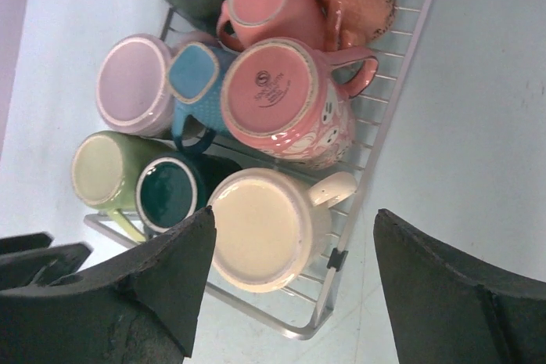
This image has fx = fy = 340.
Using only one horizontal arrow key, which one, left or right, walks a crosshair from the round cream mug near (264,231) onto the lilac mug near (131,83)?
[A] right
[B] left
[B] left
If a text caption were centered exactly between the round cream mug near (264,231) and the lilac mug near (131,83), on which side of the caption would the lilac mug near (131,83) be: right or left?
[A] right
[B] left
[B] left
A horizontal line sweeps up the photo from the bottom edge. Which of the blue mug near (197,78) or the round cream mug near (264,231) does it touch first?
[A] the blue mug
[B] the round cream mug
[B] the round cream mug
